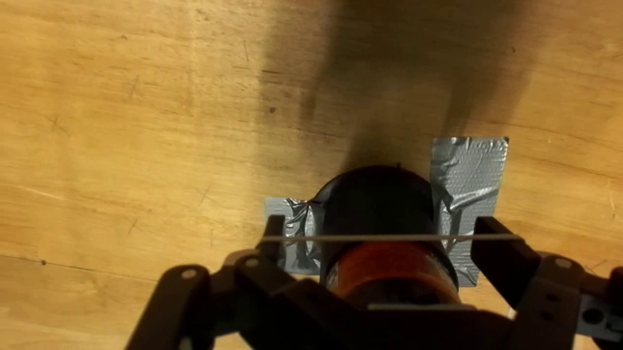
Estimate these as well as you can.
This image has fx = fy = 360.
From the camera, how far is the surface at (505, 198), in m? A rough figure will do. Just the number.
0.25
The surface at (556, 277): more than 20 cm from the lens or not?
No
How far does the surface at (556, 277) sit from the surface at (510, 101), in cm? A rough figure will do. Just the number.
15
